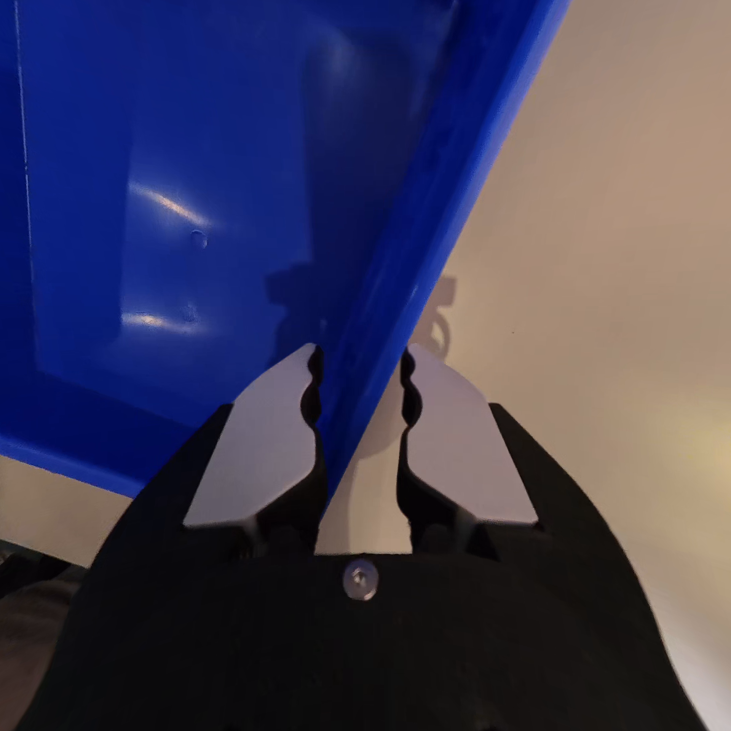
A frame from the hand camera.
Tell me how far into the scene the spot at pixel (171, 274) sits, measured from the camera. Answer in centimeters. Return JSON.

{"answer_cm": 17.7}

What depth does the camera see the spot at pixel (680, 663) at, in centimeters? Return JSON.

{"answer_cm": 29.4}

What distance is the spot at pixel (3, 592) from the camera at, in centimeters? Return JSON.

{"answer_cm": 44.6}

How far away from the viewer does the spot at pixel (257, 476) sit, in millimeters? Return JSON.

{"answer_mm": 72}

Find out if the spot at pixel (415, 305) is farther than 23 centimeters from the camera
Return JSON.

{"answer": false}

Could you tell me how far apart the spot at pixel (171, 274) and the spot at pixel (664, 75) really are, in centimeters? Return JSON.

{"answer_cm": 25.2}

